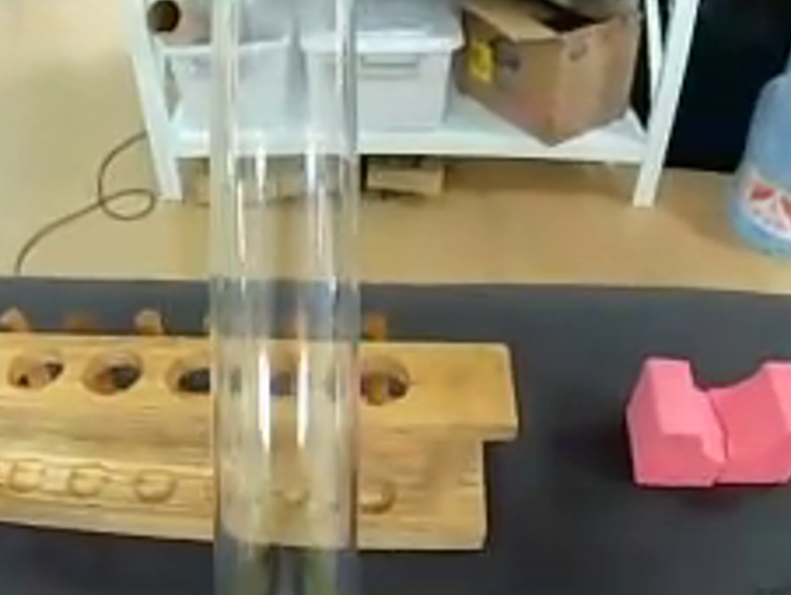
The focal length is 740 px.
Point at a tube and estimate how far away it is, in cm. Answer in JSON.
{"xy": [288, 166], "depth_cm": 11.1}
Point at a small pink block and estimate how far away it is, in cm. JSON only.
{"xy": [670, 418], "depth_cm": 28.0}
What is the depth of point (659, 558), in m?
0.28
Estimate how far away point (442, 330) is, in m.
0.37
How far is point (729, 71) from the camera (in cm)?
148.2
